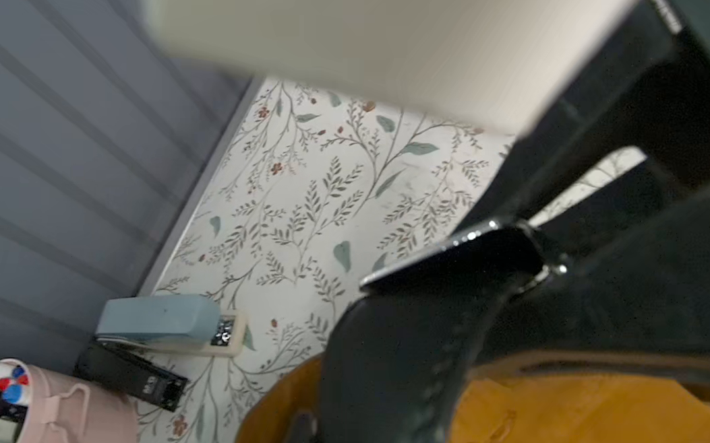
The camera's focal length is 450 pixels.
distance from camera to the surface at 411,213, in millimetres?
Answer: 440 mm
Measure the straight-line distance from the surface at 29,301 to the surface at 137,269. I need it in millimetres.
Answer: 111 mm
Say how far the surface at 83,5 is from the surface at 132,165. I need it in millimetres.
Answer: 156 mm
What's the camera's distance to the surface at 102,365, in millimetres?
Answer: 428 mm
In this picture, how far from the camera is the surface at 29,301, in millimetres?
Answer: 419 mm
Can you tell how far the surface at 137,269 is from the camera, in millimetres?
Answer: 514 mm
The surface at 83,5 further away than the surface at 159,205? Return a boolean.
Answer: False
How far away does the surface at 132,165 sit from the point where this was shot, in millimetres?
Answer: 484 mm
